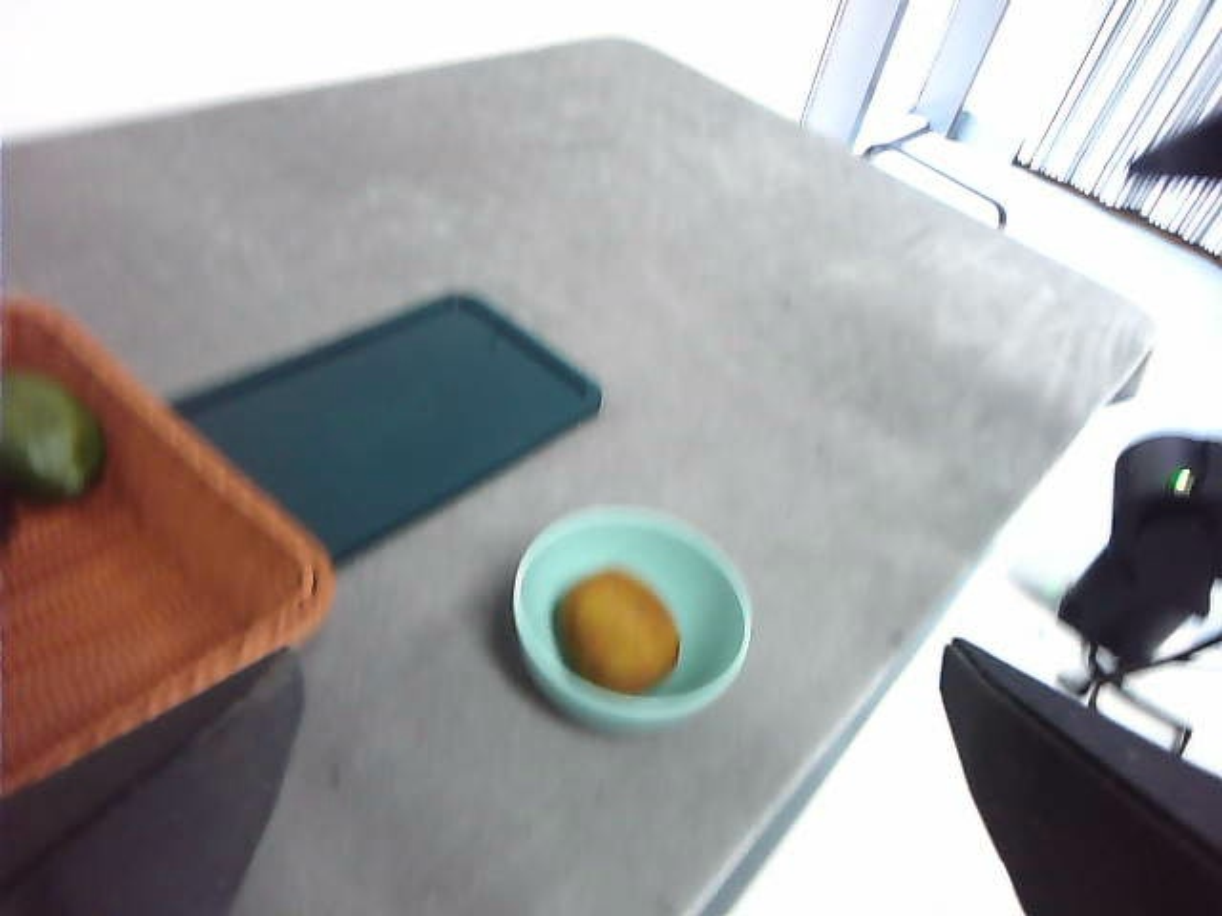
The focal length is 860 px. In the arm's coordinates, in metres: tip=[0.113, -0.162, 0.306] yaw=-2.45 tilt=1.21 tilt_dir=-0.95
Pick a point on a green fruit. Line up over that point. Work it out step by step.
Green fruit: at (52, 449)
Where the gripper would land: below the picture
Offset right in the picture ≈ -0.245 m
Offset up in the picture ≈ 0.251 m
Picture right, in the arm's axes = (cos(yaw), sin(yaw)) = (cos(-2.45), sin(-2.45)) = (-0.770, -0.638)
Picture up, in the arm's axes = (-sin(yaw), cos(yaw)) = (0.638, -0.770)
Move = offset right · picture right + offset up · picture up = -0.245 · (-0.770, -0.638) + 0.251 · (0.638, -0.770) = (0.349, -0.037) m
New position = tip + move = (0.113, -0.162) + (0.349, -0.037) = (0.462, -0.199) m
Distance to move = √(0.349² + (-0.037)²) = 0.351 m
Lined up before moving (within 0.02 m)? 0.351 ≥ 0.02, so no
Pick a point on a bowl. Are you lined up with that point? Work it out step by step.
Bowl: at (663, 552)
Where the gripper would land: below the picture
Offset right in the picture ≈ 0.065 m
Offset up in the picture ≈ 0.254 m
Picture right, in the arm's axes = (cos(yaw), sin(yaw)) = (cos(-2.45), sin(-2.45)) = (-0.770, -0.638)
Picture up, in the arm's axes = (-sin(yaw), cos(yaw)) = (0.638, -0.770)
Move = offset right · picture right + offset up · picture up = 0.065 · (-0.770, -0.638) + 0.254 · (0.638, -0.770) = (0.112, -0.237) m
New position = tip + move = (0.113, -0.162) + (0.112, -0.237) = (0.225, -0.399) m
Distance to move = √(0.112² + (-0.237)²) = 0.262 m
Lined up (within 0.02 m)? 0.262 ≥ 0.02, so no
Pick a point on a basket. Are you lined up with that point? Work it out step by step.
Basket: at (149, 586)
Where the gripper would land: below the picture
Offset right in the picture ≈ -0.193 m
Offset up in the picture ≈ 0.212 m
Picture right, in the arm's axes = (cos(yaw), sin(yaw)) = (cos(-2.45), sin(-2.45)) = (-0.770, -0.638)
Picture up, in the arm's axes = (-sin(yaw), cos(yaw)) = (0.638, -0.770)
Move = offset right · picture right + offset up · picture up = -0.193 · (-0.770, -0.638) + 0.212 · (0.638, -0.770) = (0.284, -0.040) m
New position = tip + move = (0.113, -0.162) + (0.284, -0.040) = (0.397, -0.202) m
Distance to move = √(0.284² + (-0.040)²) = 0.287 m
Lined up (within 0.02 m)? 0.287 ≥ 0.02, so no
